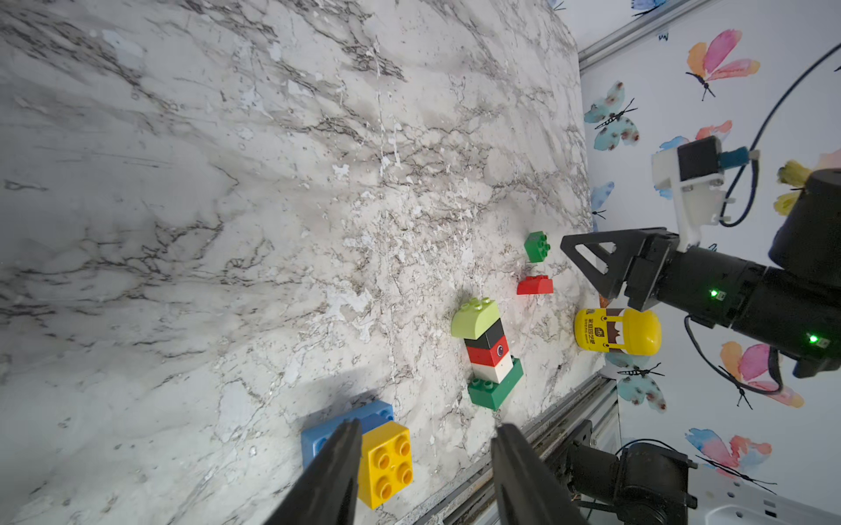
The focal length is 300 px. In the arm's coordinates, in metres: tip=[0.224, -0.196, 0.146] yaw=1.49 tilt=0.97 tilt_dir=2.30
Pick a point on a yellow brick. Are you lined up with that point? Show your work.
Yellow brick: pixel (386, 474)
Where the gripper would land if lowered vertically: (274, 378)
Offset right in the image ≈ 0.048 m
Offset up in the image ≈ -0.050 m
Image right, in the arm's axes = (cos(yaw), sin(yaw)) = (cos(1.49), sin(1.49)) = (0.081, 0.997)
Image up, in the arm's axes = (-sin(yaw), cos(yaw)) = (-0.997, 0.081)
Move = offset right * image right + offset up * image up = 0.048 * (0.081, 0.997) + (-0.050) * (-0.997, 0.081) = (0.054, 0.044) m
Target = tip + move = (0.224, -0.196) + (0.054, 0.044) = (0.278, -0.152) m
Distance to move = sqrt(0.054^2 + 0.044^2) = 0.070 m
Lined up (within 0.02 m)? 0.070 >= 0.02, so no
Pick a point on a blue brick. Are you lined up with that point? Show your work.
Blue brick: pixel (313, 438)
Where the gripper would land if lowered vertically: (274, 378)
Offset right in the image ≈ 0.022 m
Offset up in the image ≈ -0.035 m
Image right, in the arm's axes = (cos(yaw), sin(yaw)) = (cos(1.49), sin(1.49)) = (0.081, 0.997)
Image up, in the arm's axes = (-sin(yaw), cos(yaw)) = (-0.997, 0.081)
Move = offset right * image right + offset up * image up = 0.022 * (0.081, 0.997) + (-0.035) * (-0.997, 0.081) = (0.037, 0.019) m
Target = tip + move = (0.224, -0.196) + (0.037, 0.019) = (0.261, -0.177) m
Distance to move = sqrt(0.037^2 + 0.019^2) = 0.042 m
Lined up (within 0.02 m)? 0.042 >= 0.02, so no
